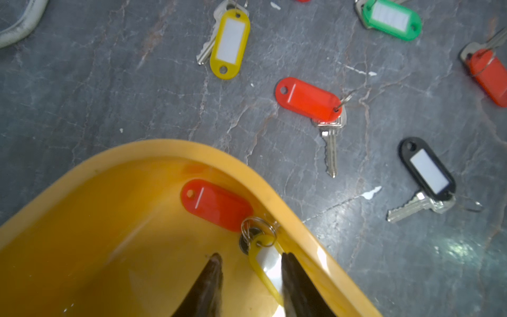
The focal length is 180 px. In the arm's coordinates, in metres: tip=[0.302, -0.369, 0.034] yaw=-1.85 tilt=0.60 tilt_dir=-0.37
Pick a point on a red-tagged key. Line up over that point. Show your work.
Red-tagged key: at (216, 204)
Where the gripper would land: (250, 247)
Gap right in the image ~ -0.022 m
Gap up in the image ~ 0.026 m
Image right, in the arm's axes = (cos(yaw), sin(yaw)) = (cos(-1.85), sin(-1.85)) = (-0.276, -0.961)
Image up, in the arm's axes = (-sin(yaw), cos(yaw)) = (0.961, -0.276)
Move = gap right * image right + gap up * image up = -0.022 * (-0.276, -0.961) + 0.026 * (0.961, -0.276) = (0.031, 0.014) m
Target = tip + move = (0.302, -0.369) + (0.031, 0.014) = (0.333, -0.355) m
Length of the move = sqrt(0.031**2 + 0.014**2) = 0.034 m
Lined up before moving (within 0.02 m)? 0.034 >= 0.02, so no
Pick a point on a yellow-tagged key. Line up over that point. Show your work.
Yellow-tagged key: at (267, 263)
Where the gripper would land: (250, 247)
Gap right in the image ~ 0.011 m
Gap up in the image ~ -0.009 m
Image right, in the arm's axes = (cos(yaw), sin(yaw)) = (cos(-1.85), sin(-1.85)) = (-0.276, -0.961)
Image up, in the arm's axes = (-sin(yaw), cos(yaw)) = (0.961, -0.276)
Move = gap right * image right + gap up * image up = 0.011 * (-0.276, -0.961) + (-0.009) * (0.961, -0.276) = (-0.012, -0.008) m
Target = tip + move = (0.302, -0.369) + (-0.012, -0.008) = (0.290, -0.377) m
Length of the move = sqrt((-0.012)**2 + (-0.008)**2) = 0.014 m
Lined up before moving (within 0.02 m)? 0.014 < 0.02, so yes
